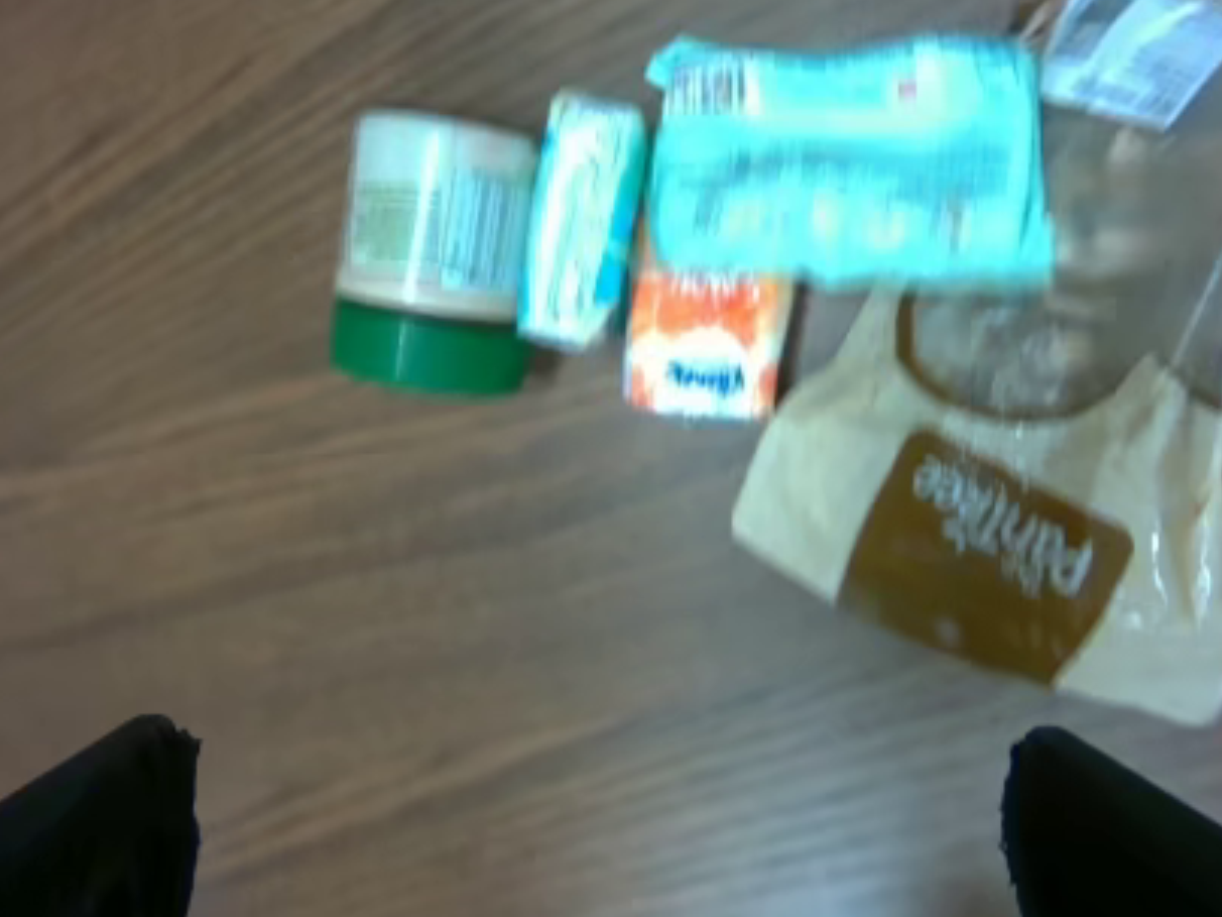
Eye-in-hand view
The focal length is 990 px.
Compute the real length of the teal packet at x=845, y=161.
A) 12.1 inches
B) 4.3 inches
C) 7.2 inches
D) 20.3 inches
B

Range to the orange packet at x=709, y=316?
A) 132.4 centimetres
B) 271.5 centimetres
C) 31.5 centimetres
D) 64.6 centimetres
C

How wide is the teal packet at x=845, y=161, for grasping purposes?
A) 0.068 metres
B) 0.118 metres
A

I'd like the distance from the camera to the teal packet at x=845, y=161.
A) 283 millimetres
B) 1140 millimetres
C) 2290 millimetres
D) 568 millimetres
A

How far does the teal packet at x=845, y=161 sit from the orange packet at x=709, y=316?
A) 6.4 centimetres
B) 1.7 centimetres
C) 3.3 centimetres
A

